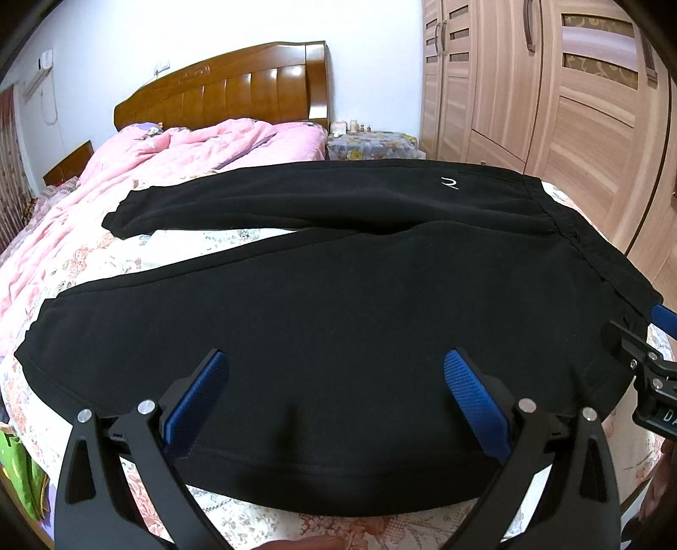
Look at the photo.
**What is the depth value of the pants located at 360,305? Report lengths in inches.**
Approx. 8.0 in.

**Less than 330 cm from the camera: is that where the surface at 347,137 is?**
Yes.

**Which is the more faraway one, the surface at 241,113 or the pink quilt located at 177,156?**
The surface at 241,113.

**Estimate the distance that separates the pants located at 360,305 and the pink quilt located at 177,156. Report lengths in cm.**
Approx. 112.3 cm.

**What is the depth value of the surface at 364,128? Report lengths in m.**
Approx. 1.535 m.

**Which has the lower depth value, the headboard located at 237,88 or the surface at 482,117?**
The surface at 482,117.

